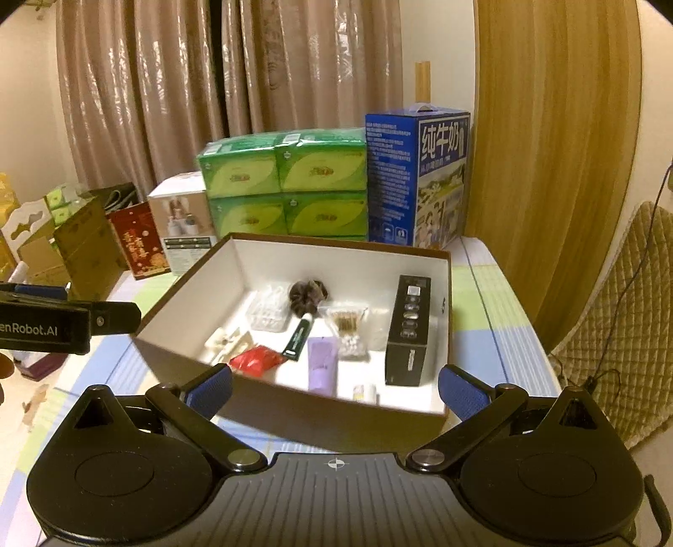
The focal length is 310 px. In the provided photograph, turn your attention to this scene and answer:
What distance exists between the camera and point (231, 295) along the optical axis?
0.49 metres

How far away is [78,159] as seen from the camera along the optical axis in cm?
122.1

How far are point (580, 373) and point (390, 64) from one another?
1346 millimetres

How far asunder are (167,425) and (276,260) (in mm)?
419

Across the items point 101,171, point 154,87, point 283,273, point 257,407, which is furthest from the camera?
point 101,171

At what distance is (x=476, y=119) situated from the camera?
0.49 meters

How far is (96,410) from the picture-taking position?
66 mm

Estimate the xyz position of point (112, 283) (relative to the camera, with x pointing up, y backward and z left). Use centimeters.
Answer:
(4.3, -111.7, 96.3)

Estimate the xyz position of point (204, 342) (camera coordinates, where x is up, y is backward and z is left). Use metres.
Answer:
(-0.071, -0.429, 0.190)

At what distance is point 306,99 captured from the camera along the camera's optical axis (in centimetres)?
114.2

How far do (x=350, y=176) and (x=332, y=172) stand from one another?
0.03 meters

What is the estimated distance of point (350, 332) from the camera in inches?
15.81

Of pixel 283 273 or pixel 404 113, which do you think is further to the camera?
pixel 283 273

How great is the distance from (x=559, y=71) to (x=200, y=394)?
0.76 metres

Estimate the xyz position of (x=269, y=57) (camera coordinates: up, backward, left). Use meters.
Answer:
(1.017, -1.050, 0.277)

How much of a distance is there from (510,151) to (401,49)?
0.90 metres

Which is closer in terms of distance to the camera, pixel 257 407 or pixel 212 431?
pixel 212 431

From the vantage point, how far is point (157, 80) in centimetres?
101.9

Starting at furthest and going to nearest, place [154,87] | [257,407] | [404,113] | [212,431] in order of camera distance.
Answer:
1. [154,87]
2. [404,113]
3. [257,407]
4. [212,431]

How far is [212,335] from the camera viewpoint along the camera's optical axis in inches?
17.47

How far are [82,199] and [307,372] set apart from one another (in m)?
1.32

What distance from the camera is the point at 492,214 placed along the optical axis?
2.016 ft

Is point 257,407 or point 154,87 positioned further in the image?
point 154,87
